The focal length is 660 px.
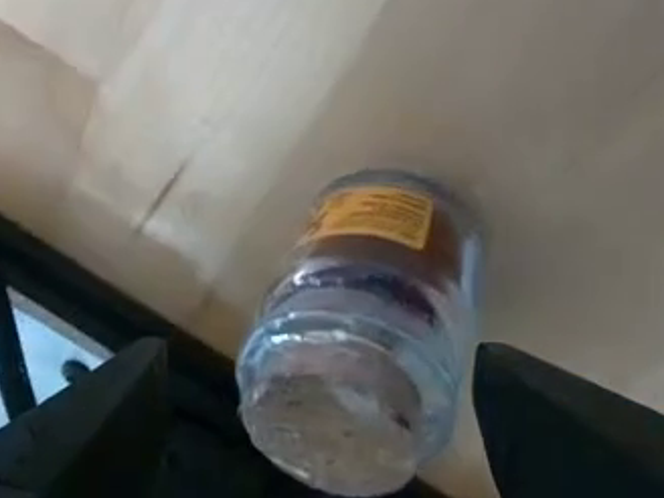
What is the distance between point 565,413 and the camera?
3.25 inches

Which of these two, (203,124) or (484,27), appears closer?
(484,27)

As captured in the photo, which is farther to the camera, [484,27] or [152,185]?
[152,185]

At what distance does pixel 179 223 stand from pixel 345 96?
57 millimetres

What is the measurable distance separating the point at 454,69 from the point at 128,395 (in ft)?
0.284

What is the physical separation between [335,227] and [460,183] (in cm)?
3.2

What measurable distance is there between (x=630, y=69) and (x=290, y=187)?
71 millimetres

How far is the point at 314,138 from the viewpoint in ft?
0.473

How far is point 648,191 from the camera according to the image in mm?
134

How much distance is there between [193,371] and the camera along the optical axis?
7.23 inches

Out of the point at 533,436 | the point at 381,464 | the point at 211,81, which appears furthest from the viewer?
the point at 211,81

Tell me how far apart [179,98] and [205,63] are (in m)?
0.011

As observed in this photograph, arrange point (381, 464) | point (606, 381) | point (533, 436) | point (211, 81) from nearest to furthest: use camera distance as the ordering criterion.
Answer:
1. point (533, 436)
2. point (381, 464)
3. point (211, 81)
4. point (606, 381)

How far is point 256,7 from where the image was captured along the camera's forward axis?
0.428 feet

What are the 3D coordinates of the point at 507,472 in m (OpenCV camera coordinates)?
(0.025, 0.032, 0.097)

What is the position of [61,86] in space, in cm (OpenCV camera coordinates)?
(-6.5, -4.0, 15.2)

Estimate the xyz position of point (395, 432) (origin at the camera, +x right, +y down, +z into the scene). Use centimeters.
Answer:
(1.0, 2.9, 10.7)

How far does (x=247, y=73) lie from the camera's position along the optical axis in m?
0.139

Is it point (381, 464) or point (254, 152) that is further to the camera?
point (254, 152)

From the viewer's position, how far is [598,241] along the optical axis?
142 millimetres

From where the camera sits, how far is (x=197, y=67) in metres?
0.141

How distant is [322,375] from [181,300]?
0.291 feet

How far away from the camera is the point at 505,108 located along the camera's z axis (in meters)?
0.131
